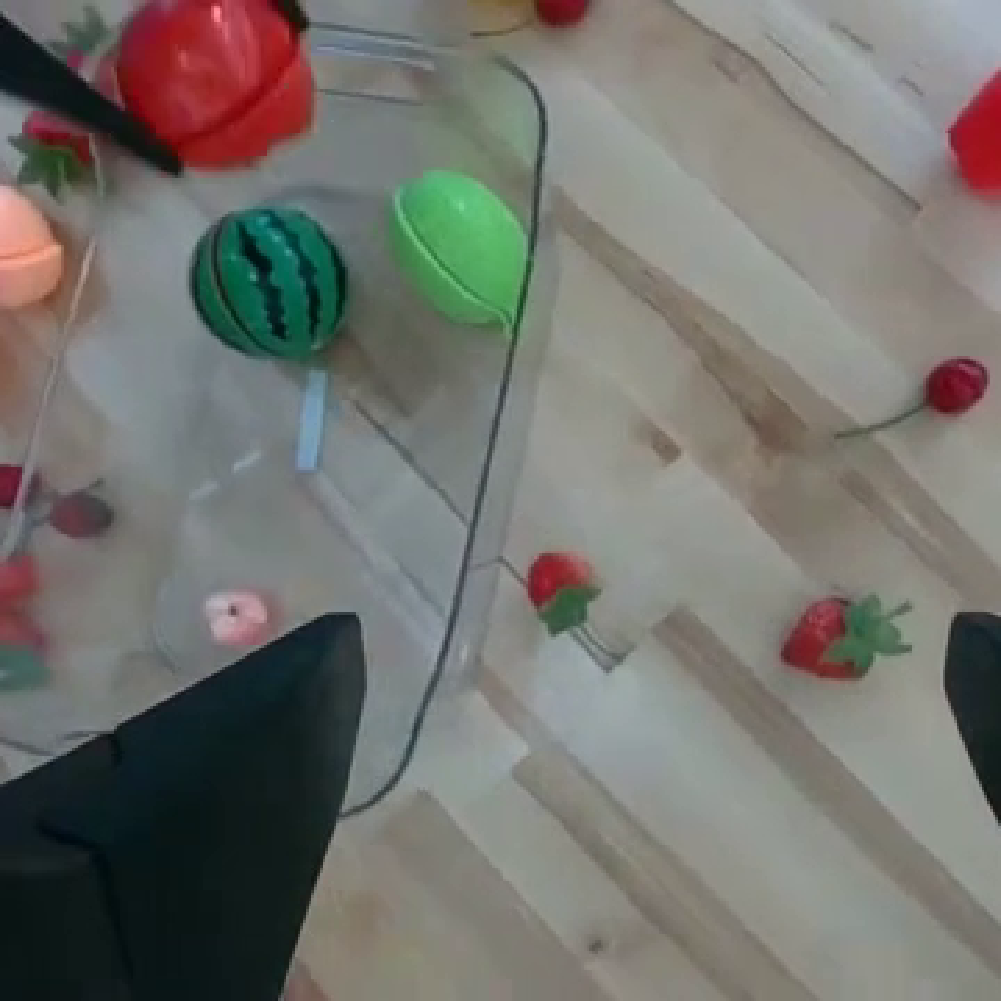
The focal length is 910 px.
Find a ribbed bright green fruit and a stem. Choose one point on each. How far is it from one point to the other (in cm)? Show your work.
Ribbed bright green fruit: pixel (271, 268), depth ≈ 34.9 cm
Stem: pixel (857, 432), depth ≈ 37.3 cm
Gap across the image ≈ 24.1 cm
Depth gap = 37.3 − 34.9 = 2.4 cm
Distance = √(gap across the image² + depth gap²) = √(24.1² + 2.4²) = 24.2 cm
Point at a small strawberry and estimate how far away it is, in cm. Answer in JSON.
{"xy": [9, 585], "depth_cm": 40.4}
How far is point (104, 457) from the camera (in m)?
0.41
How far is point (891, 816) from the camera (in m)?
0.35
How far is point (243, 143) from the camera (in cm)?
26.2
